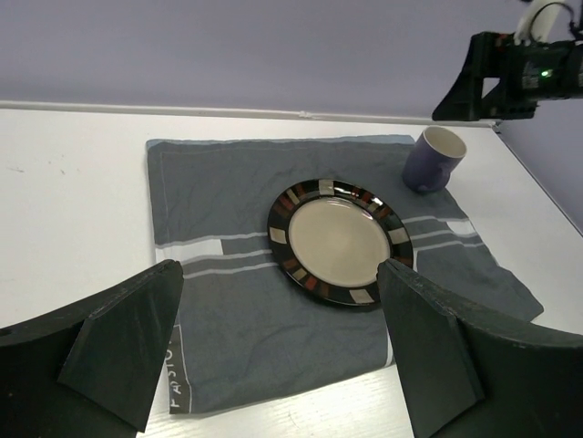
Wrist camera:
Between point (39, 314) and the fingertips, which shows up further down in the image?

Point (39, 314)

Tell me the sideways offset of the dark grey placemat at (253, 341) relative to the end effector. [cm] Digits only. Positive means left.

4.1

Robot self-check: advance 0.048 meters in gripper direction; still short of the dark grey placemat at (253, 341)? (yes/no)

Yes

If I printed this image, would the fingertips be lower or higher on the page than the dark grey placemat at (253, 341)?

Higher

